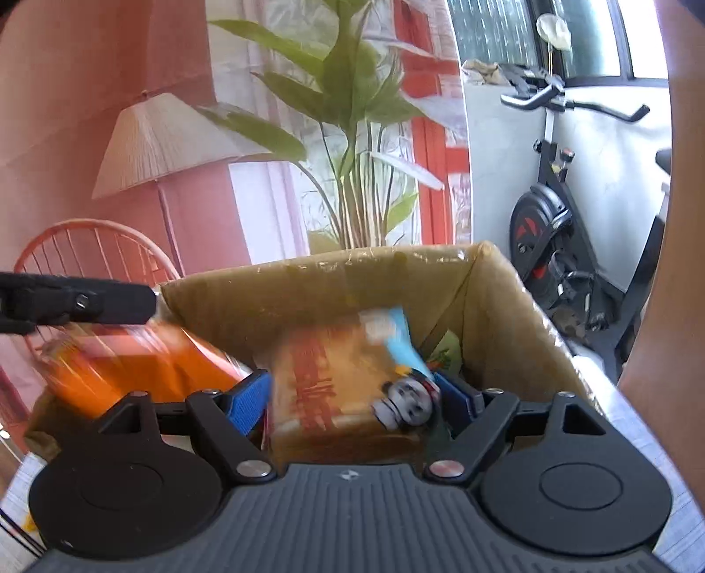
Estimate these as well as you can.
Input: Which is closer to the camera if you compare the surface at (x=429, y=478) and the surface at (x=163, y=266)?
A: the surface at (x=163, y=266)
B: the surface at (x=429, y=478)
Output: B: the surface at (x=429, y=478)
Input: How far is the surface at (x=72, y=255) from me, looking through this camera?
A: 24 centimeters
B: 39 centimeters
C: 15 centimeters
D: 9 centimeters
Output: B: 39 centimeters
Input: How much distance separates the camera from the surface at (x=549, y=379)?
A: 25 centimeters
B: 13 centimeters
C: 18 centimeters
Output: B: 13 centimeters
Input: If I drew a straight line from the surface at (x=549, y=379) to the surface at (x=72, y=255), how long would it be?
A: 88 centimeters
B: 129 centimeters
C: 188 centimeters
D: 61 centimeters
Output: D: 61 centimeters
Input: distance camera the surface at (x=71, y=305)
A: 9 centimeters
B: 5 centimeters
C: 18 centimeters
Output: A: 9 centimeters
